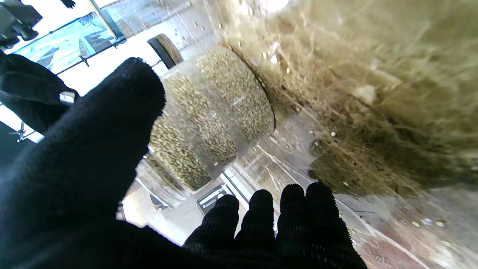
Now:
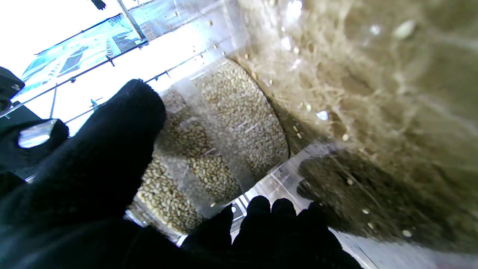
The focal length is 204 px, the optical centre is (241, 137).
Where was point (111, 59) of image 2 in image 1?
[85, 60]
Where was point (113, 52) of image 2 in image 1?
[87, 52]
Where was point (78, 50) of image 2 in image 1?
[49, 52]
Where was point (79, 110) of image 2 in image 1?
hidden
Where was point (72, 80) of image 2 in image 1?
hidden
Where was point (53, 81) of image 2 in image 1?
hidden
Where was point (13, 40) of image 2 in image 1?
out of view
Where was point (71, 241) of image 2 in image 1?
on the gripper
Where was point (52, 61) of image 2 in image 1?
hidden
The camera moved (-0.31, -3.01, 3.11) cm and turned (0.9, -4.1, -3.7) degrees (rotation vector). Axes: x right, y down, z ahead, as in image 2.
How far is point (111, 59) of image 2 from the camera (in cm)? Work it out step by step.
In image 1: (85, 60)
Lens distortion: small
Without the rotation = (85, 60) rotated by (-0.9, 4.1, 3.7) degrees = (113, 58)
Disparity in x = 113 - 111 = 2 px, too small to triangulate
Depth ≈ 235.3 cm
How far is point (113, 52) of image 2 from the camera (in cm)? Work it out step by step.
In image 1: (87, 52)
Lens distortion: small
Without the rotation = (87, 52) rotated by (-0.9, 4.1, 3.7) degrees = (115, 51)
Disparity in x = 115 - 113 = 2 px, too small to triangulate
Depth ≈ 241.1 cm
